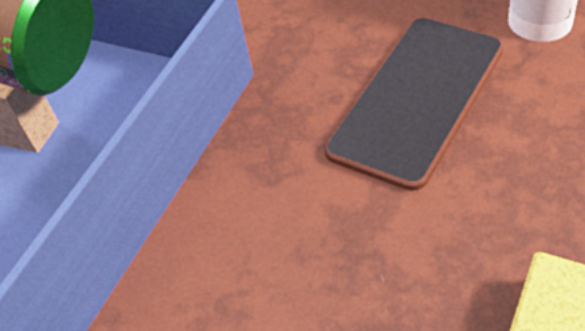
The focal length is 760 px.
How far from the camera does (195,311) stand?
420mm

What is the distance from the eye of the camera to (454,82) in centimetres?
49.6

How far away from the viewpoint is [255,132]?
50.1cm

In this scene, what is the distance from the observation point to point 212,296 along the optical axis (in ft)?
1.394

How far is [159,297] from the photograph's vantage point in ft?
1.407
